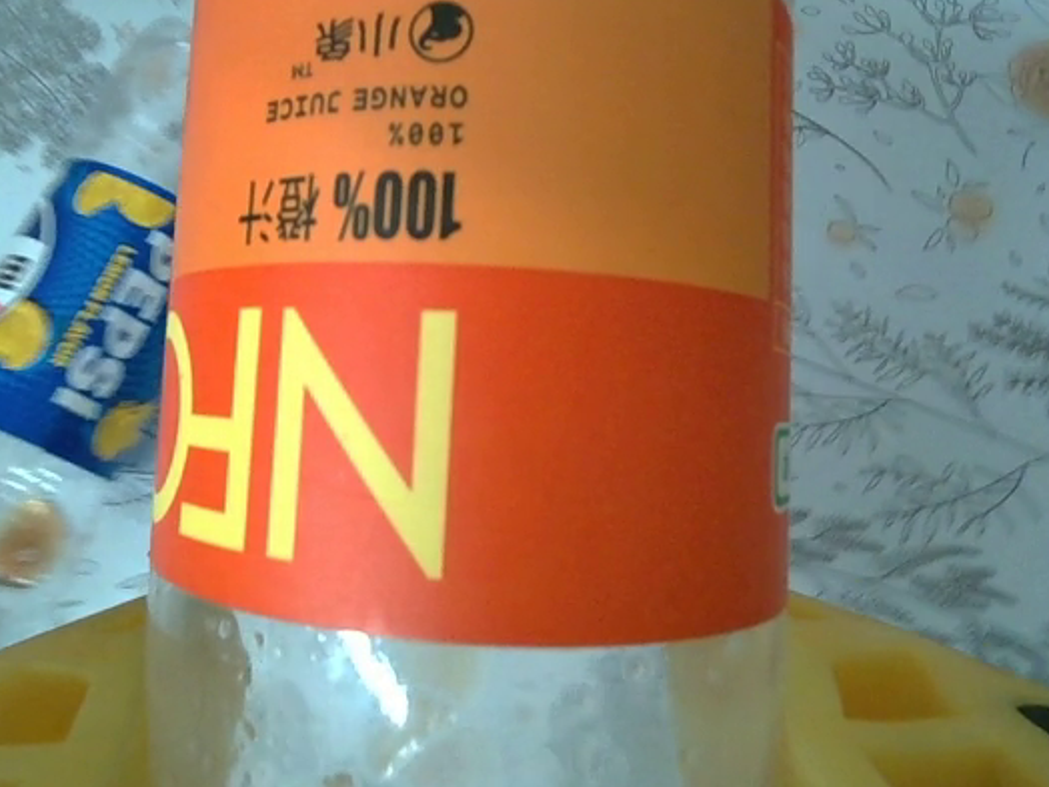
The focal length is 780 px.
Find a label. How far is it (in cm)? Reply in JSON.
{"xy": [53, 357], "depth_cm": 19.9}
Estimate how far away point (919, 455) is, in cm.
22.2
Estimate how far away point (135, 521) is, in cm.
23.6
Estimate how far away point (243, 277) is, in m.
0.06
